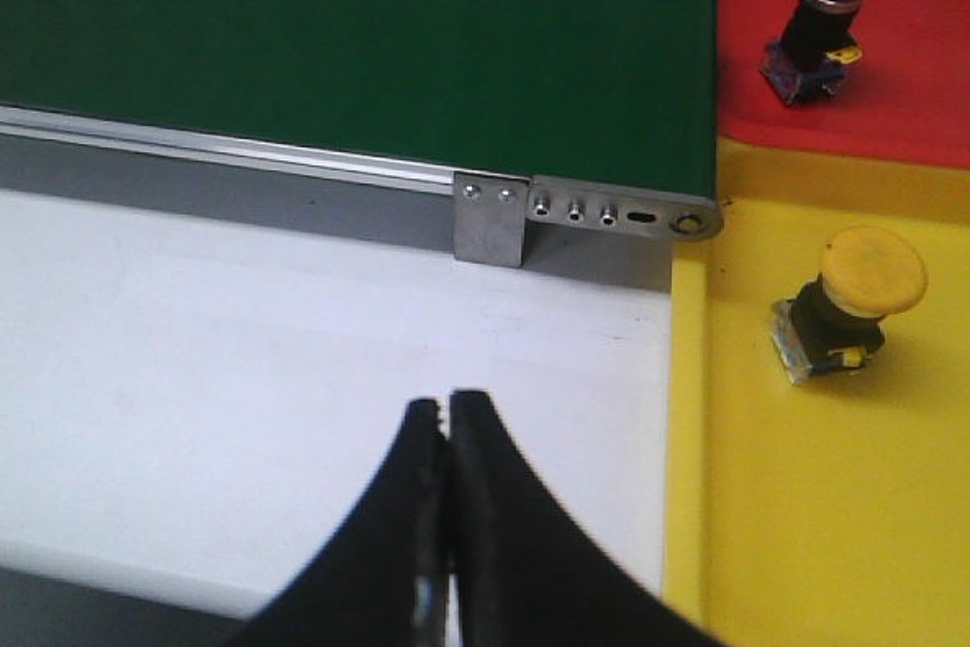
The alignment correction needed for the yellow tray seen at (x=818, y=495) in the gripper frame is 0.15 m right and 0.14 m down.
To line the gripper up with the bare long green belt, it should move 0.04 m right and 0.01 m up.
Right now, the yellow button is 0.25 m from the gripper tips.
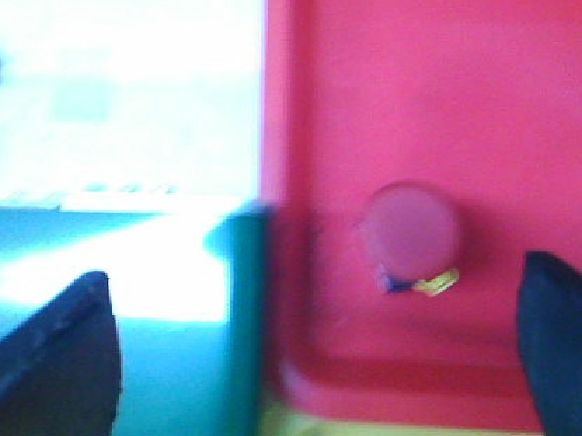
Right now, the red tray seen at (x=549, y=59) is 0.27 m from the gripper tips.
